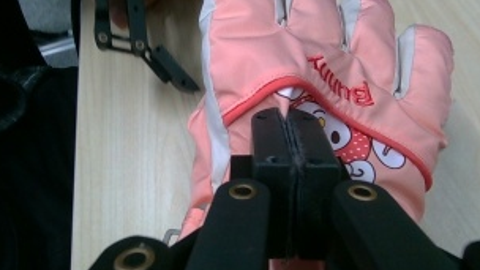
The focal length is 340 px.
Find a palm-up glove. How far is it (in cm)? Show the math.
Pixel: (302, 52)
Endpoints: (208, 88), (447, 113)
Apparent span = √((447 − 208)² + (113 − 88)²) = 240 px
Physical span ≈ 8.6 cm
Depth = focal length × physical span ÷ apparent span = 340 × 8.6 ÷ 240 = 12.2 cm
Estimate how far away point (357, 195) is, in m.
0.071
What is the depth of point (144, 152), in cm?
23.3
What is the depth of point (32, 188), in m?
0.300
